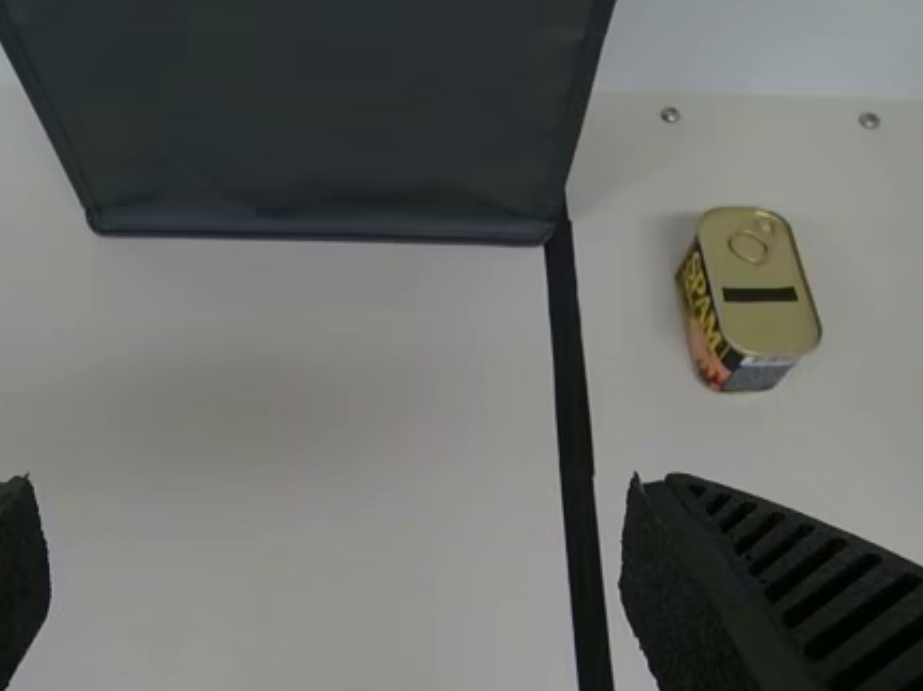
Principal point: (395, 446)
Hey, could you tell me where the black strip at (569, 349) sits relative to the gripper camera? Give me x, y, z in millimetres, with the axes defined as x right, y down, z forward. (102, -57, 500)
